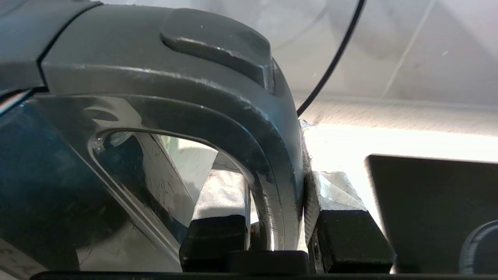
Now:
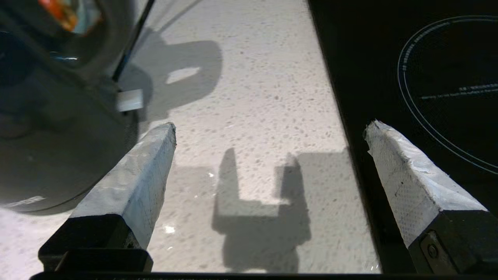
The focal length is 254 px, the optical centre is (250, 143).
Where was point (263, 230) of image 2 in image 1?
out of view
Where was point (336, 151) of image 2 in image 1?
out of view
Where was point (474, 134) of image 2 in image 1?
out of view
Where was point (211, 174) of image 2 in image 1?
out of view
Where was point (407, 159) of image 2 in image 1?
on the gripper
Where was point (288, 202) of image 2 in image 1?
out of view
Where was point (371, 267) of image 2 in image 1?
out of view
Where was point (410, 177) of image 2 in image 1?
on the gripper
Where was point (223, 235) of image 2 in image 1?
out of view
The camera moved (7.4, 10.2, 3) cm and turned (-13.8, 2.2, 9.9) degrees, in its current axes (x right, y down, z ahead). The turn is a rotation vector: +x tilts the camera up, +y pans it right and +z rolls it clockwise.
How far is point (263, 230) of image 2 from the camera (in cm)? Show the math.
Match in image 1: out of view, so can't triangulate
Depth by eye ≈ 21.0 cm
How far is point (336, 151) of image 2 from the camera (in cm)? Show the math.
Match in image 1: out of view, so can't triangulate
Depth by eye ≈ 23.7 cm
